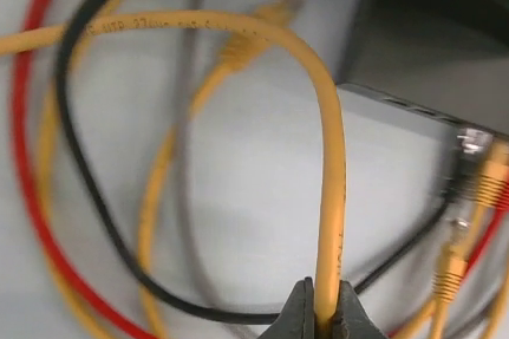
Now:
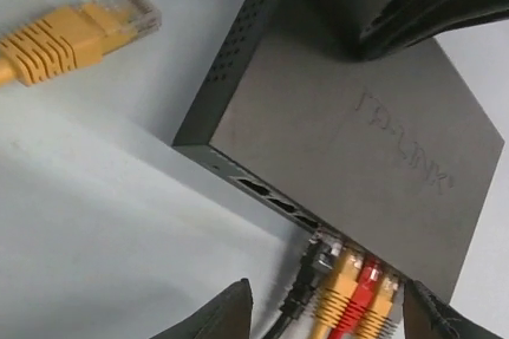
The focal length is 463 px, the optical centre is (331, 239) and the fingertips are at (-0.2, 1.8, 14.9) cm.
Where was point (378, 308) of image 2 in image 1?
out of view
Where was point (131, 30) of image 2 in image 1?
[287, 12]
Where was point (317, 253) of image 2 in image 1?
[463, 145]
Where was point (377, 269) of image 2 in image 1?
out of view
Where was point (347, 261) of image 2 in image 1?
[495, 149]
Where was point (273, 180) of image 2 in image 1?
[406, 95]
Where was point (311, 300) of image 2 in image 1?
[467, 186]
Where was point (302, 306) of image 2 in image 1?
[458, 191]
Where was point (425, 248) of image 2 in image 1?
out of view
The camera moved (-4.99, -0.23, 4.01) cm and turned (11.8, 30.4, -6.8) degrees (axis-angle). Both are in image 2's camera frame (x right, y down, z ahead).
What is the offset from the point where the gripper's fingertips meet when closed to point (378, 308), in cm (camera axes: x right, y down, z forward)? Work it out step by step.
Match in image 1: out of view, so can't triangulate
Depth ≈ 21.2 cm
Right of the camera = (x − centre x) × depth ÷ focal length = (378 − 331) × 21.2 ÷ 463 = 2.2 cm
Down from the camera = (y − centre y) × depth ÷ focal length = (308 − 239) × 21.2 ÷ 463 = 3.2 cm
From the fingertips = (right, down, depth) − fingertips = (2.2, 3.2, 21.2) − (-0.2, 1.8, 14.9) = (2.4, 1.4, 6.3) cm
Between the fingers? no
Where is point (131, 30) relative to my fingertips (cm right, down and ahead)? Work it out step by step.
Match in image 1: (287, 12)
Lens distortion: small
Without the rotation = (287, 12) rotated by (-11.8, -30.4, 6.8) degrees = (42, 71)
Shift in x = 42 − 131 = -89 px
Pixels from centre = 42 − 331 = -289 px
Depth = (focal length × move right − pixels from centre × move ahead) ÷ shift = (463 × (-4.99) − (-289) × 4.01) ÷ (-89) = (-2310.37 − (-1158.89)) ÷ (-89) = -1151.48 ÷ (-89) = 12.9 cm
Right of the camera = (x − centre x) × depth ÷ focal length = (131 − 331) × 12.9 ÷ 463 = -5.6 cm
Down from the camera = (y − centre y) × depth ÷ focal length = (30 − 239) × 12.9 ÷ 463 = -5.8 cm
From the fingertips = (right, down, depth) − fingertips = (-5.6, -5.8, 12.9) − (-0.2, 1.8, 14.9) = (-5.4, -7.6, -2.0) cm
Between the fingers? no
